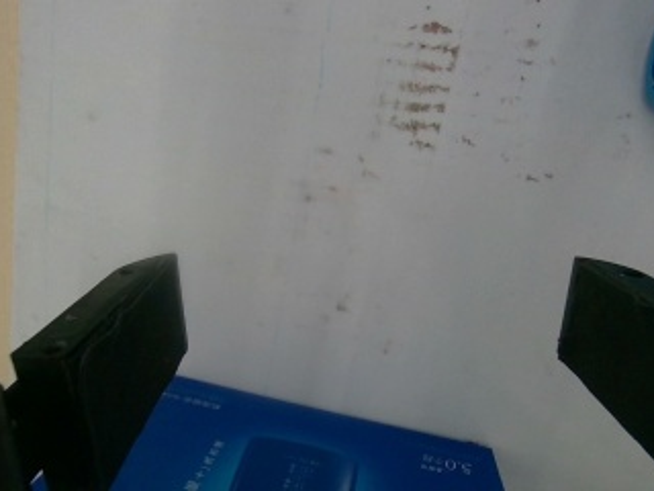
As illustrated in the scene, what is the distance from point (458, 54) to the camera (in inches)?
10.13

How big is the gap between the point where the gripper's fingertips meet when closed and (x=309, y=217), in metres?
0.18

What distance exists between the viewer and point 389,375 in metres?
0.30

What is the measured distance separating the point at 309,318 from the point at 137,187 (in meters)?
0.15

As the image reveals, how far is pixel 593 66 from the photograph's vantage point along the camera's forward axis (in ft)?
0.82

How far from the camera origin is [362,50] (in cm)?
26.4

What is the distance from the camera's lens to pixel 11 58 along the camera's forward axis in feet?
0.99

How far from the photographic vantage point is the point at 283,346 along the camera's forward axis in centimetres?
31.0

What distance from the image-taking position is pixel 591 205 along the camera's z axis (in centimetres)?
26.4

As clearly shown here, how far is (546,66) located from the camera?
25.2 cm

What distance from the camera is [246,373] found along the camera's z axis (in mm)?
319

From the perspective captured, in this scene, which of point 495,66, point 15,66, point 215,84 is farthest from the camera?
point 15,66

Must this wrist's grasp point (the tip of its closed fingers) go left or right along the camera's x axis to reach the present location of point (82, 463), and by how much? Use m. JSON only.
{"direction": "left", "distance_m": 0.046}

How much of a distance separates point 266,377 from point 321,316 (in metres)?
0.06

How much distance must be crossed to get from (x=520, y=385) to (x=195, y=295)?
229 mm

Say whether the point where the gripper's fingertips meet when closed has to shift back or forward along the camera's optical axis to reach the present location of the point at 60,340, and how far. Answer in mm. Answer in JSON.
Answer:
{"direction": "back", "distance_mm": 50}

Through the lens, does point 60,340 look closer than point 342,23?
Yes

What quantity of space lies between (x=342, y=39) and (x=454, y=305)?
0.18m

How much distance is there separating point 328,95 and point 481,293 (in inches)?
6.20

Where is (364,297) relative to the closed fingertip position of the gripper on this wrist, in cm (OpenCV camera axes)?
(1.5, 2.7, 18.1)

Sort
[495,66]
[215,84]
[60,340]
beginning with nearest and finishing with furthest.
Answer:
[60,340], [495,66], [215,84]

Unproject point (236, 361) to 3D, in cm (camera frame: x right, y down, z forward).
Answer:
(-6.5, 8.3, 31.8)

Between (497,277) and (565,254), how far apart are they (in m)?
0.04

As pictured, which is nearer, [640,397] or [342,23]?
[640,397]

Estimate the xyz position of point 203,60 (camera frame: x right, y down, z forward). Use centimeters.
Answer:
(-7.8, -11.6, 27.8)

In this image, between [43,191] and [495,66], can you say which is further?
[43,191]

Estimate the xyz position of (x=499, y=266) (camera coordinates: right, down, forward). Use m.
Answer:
(0.109, 0.014, 0.279)
